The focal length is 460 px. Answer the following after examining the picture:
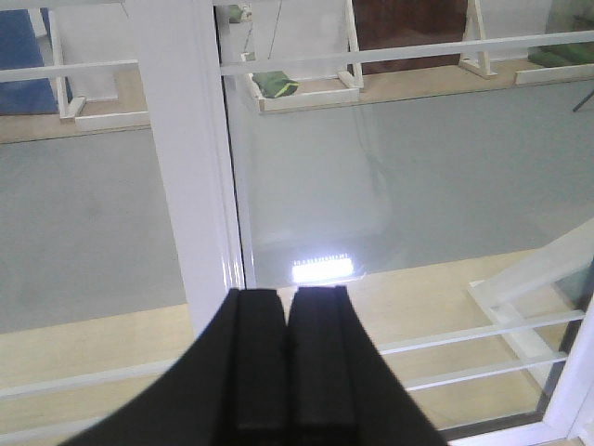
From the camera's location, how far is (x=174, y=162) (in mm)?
503

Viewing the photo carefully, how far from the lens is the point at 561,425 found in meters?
0.96

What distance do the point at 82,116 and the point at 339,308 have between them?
467 mm

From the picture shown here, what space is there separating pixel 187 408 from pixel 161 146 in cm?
44.6

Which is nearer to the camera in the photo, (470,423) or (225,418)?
(225,418)

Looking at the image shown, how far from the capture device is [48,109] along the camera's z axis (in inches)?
18.96

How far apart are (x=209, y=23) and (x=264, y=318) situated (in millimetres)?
396

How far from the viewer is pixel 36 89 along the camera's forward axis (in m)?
0.47

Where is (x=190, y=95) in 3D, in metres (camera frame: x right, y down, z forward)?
(-0.098, -0.110, 0.468)

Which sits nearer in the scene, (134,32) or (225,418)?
(225,418)

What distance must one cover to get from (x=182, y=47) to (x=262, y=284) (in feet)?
1.12

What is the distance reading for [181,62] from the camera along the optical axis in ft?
1.48

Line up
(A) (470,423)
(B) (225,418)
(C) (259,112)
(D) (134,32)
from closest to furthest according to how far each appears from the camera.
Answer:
(B) (225,418) < (D) (134,32) < (C) (259,112) < (A) (470,423)

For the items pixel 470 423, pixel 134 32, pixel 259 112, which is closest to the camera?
pixel 134 32

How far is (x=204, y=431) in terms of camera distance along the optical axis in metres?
0.07

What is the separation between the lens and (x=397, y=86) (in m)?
0.52

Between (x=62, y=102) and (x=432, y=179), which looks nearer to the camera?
(x=62, y=102)

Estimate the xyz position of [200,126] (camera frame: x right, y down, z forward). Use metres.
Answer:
(-0.092, -0.082, 0.487)

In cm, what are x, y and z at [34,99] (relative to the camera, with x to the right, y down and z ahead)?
(-25.7, -10.6, 47.3)

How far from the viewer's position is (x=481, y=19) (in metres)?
0.49

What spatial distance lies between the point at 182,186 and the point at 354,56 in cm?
23.6

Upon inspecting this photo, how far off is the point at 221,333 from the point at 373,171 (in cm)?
50.8

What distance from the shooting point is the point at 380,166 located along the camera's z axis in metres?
0.58
